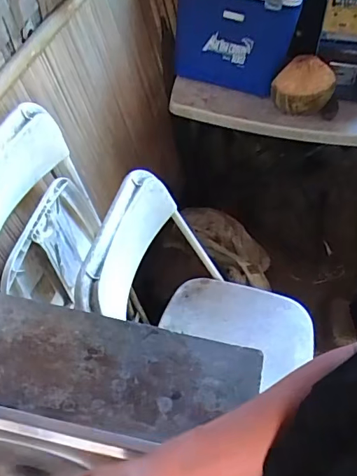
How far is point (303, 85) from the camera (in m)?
1.357
